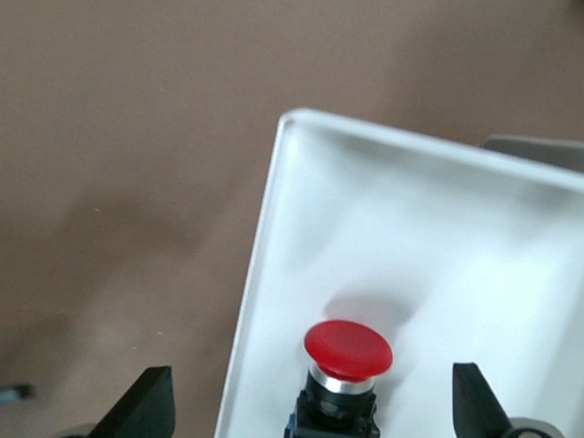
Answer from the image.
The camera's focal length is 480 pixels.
**Question:** How far is the red-capped button from the end effector fingertips (cm)?
**Answer:** Estimated at 3.4 centimeters.

